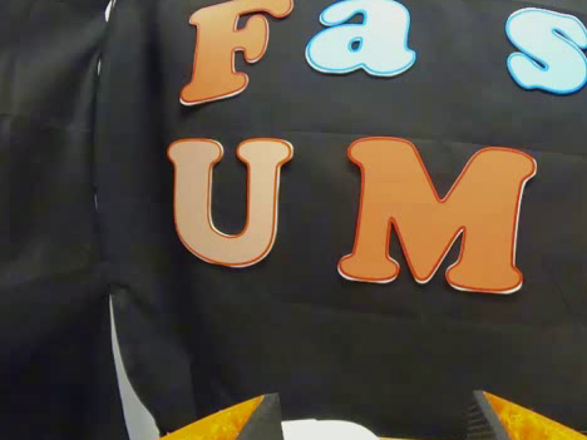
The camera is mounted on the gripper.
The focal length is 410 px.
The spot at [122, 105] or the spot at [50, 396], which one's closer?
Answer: the spot at [50, 396]
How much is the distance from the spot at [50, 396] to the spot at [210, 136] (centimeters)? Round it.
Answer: roughly 80 cm
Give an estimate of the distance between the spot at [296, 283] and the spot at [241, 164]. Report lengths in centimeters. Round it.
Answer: roughly 30 cm
